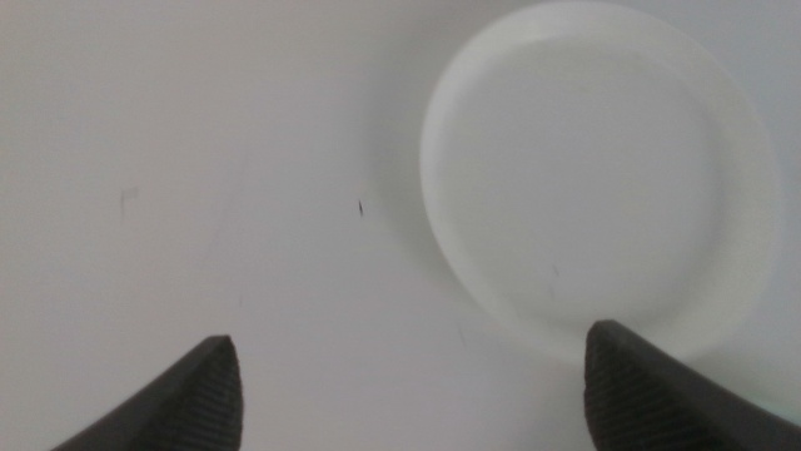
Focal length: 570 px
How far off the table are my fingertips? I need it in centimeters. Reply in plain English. The tool tip's height over the table is 15.7 cm.
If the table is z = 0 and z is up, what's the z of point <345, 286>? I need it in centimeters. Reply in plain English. Measured up from the table, point <345, 286> is at 0.0 cm.
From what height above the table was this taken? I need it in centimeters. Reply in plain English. The lens's height over the table is 27.8 cm.
